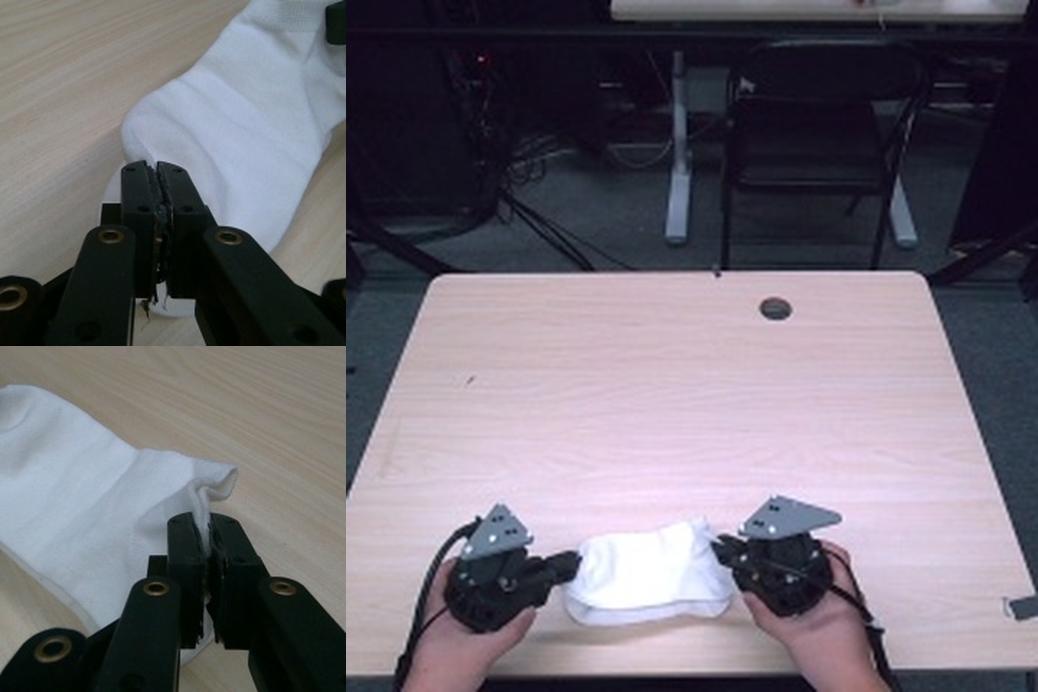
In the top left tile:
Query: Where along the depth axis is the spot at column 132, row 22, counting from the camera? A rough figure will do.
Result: It's about 24 cm away.
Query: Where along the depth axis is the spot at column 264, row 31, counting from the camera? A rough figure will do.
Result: It's about 18 cm away.
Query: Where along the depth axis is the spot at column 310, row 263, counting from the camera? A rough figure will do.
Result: It's about 18 cm away.
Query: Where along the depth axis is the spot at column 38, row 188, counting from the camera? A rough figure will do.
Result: It's about 15 cm away.
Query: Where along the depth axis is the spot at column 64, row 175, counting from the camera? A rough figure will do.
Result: It's about 16 cm away.
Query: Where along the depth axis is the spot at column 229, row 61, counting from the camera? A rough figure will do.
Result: It's about 17 cm away.
